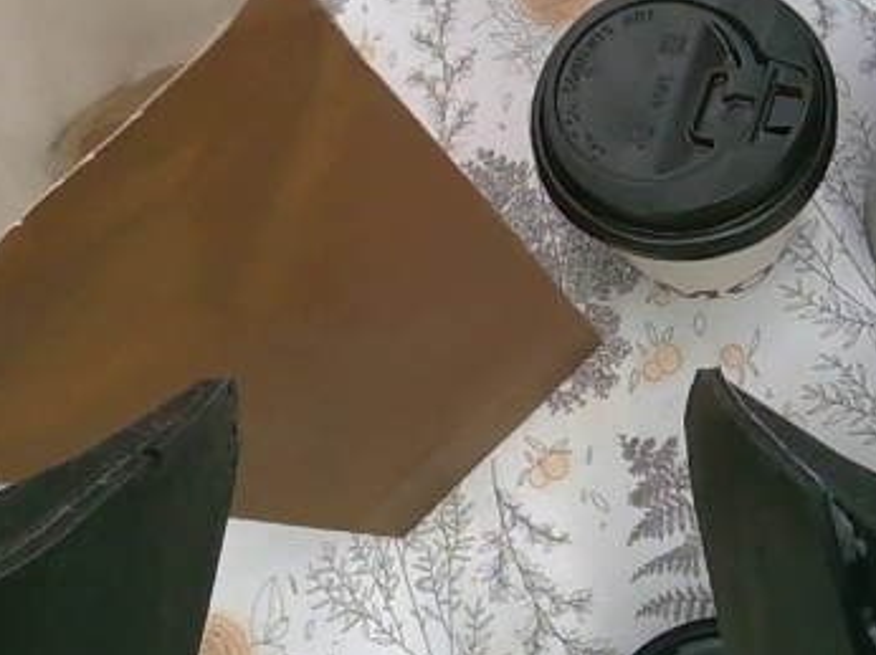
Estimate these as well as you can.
The forward offset of the coffee at (682, 125) from the gripper's fingertips along the gripper's pointing direction is 13.5 cm.
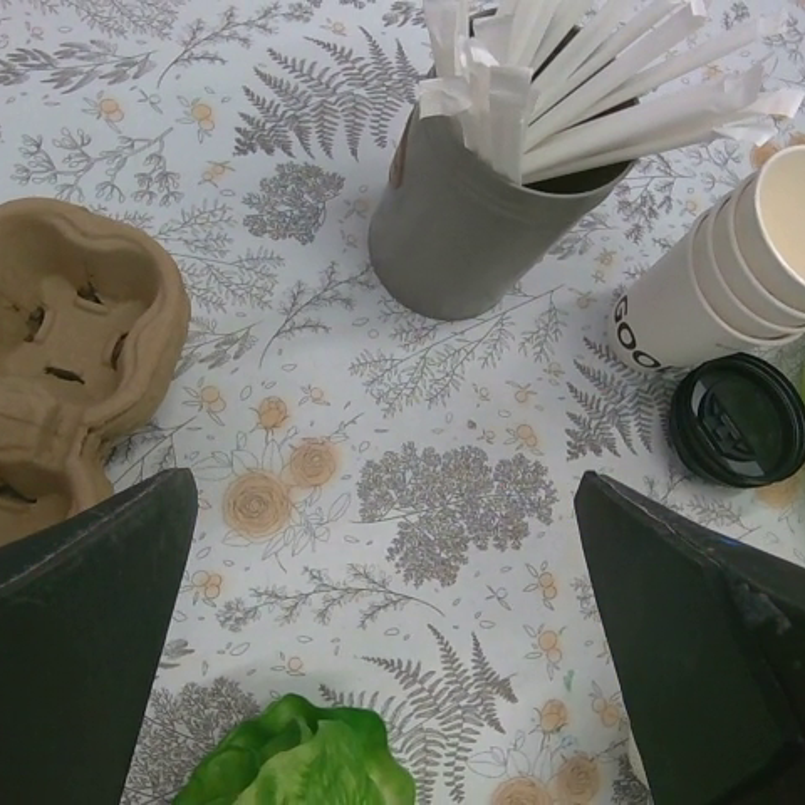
The forward offset of the brown cup carrier at (31, 361) from the gripper's fingertips along the gripper's pointing direction is 15.2 cm.
